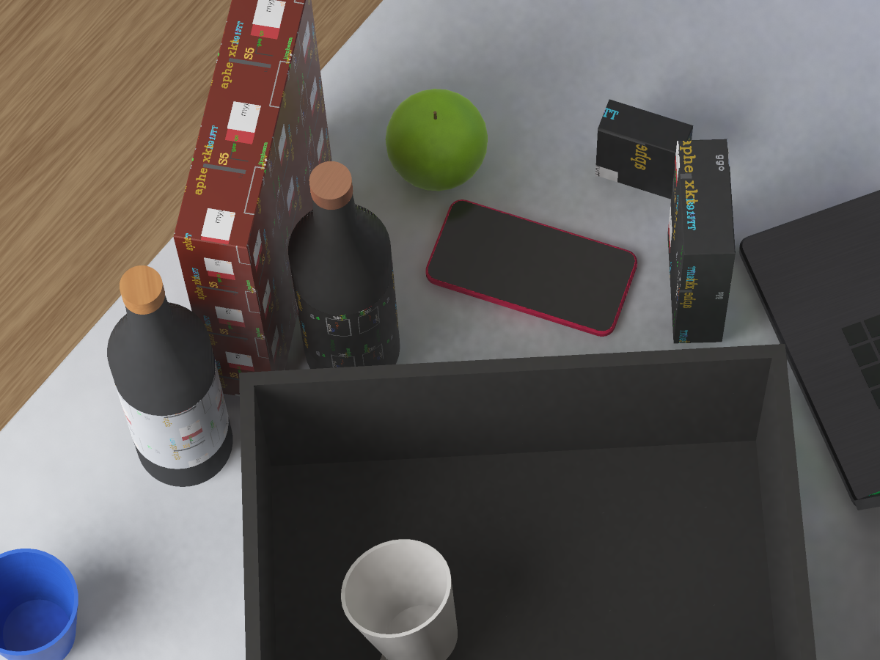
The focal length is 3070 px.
dist the phone at pixel (532, 268) to the bottle at pixel (343, 277)?
Answer:
0.26 metres
In three-dimensional space, how far apart are point (290, 383) and the box at pixel (253, 184)?
Answer:
0.16 metres
If I'm looking through this camera, how far away is the bottle at pixel (343, 277)?
Answer:
2.24 metres
How far is point (466, 144) away from point (867, 380)?
Answer:
0.37 metres
What's the depth to the box at pixel (253, 184)?
Answer:
2.17 metres
Camera-to-point (290, 383) range?
Answer:
2.24 metres
